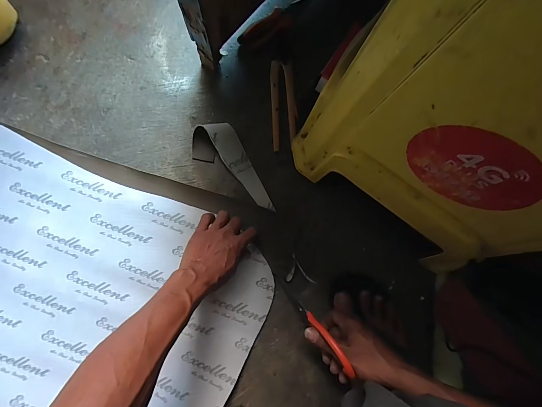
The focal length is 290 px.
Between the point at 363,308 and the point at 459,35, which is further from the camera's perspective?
the point at 363,308

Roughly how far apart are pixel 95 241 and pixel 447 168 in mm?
564

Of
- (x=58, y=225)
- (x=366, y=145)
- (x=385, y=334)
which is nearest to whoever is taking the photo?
(x=366, y=145)

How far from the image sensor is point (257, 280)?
0.525 meters

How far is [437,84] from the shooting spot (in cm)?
22.9

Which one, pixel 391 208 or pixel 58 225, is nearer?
pixel 391 208

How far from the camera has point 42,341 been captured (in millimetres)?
511

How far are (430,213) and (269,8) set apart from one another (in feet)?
1.650

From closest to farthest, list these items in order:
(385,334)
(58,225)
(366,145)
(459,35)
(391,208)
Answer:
(459,35), (366,145), (391,208), (385,334), (58,225)

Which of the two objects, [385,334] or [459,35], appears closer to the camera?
[459,35]

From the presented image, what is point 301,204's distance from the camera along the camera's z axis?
21.04 inches

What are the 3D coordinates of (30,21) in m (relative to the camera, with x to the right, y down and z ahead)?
(-0.479, -0.362, 0.581)

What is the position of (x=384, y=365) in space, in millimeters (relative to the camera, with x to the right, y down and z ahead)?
(147, 209, 376)

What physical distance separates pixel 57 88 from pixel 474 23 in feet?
2.229

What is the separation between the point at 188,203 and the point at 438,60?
1.435 feet

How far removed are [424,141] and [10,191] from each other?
0.686 meters

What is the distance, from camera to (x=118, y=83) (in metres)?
0.573

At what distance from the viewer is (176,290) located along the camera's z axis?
37.8 cm

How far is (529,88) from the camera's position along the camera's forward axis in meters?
0.190

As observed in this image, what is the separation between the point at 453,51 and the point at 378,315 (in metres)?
0.417

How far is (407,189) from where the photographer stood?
0.372m

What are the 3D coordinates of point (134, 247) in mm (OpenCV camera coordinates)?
(-251, 80, 534)

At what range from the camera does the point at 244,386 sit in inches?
19.90
